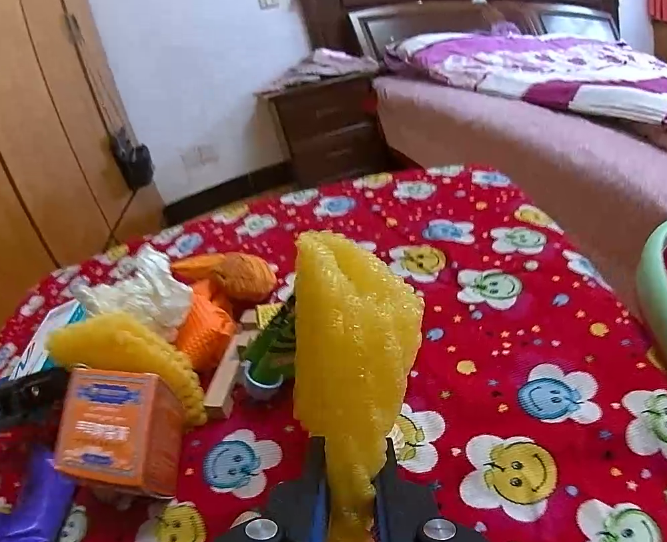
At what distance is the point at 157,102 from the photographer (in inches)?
67.13

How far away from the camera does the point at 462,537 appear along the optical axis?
0.212 feet

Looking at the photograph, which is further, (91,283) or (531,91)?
(531,91)

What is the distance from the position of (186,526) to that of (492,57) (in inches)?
67.50

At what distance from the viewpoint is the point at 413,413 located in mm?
170

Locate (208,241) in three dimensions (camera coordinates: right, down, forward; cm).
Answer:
(-11.7, -3.1, 37.6)

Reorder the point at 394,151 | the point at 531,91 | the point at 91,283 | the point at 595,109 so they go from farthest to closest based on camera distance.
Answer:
1. the point at 394,151
2. the point at 531,91
3. the point at 595,109
4. the point at 91,283

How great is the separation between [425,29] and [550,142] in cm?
129.8

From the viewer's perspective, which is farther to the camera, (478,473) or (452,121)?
(452,121)

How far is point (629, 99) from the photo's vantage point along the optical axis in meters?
0.72

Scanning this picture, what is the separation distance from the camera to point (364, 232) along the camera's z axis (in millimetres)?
316

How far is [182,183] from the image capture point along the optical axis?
1929mm

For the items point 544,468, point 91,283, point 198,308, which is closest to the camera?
point 544,468

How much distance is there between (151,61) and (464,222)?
186.7 cm

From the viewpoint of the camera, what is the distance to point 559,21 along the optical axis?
6.031 ft

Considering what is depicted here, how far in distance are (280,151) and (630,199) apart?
1.67 meters

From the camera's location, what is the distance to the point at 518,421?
0.15 metres

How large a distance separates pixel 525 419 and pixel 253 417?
0.415 feet

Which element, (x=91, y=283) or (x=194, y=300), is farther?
(x=91, y=283)

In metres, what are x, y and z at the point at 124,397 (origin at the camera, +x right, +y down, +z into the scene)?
(-0.087, 0.048, 0.148)

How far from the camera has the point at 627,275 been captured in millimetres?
609

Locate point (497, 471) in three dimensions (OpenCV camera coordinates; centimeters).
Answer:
(6.3, 7.5, 13.5)

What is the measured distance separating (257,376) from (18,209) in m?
0.82
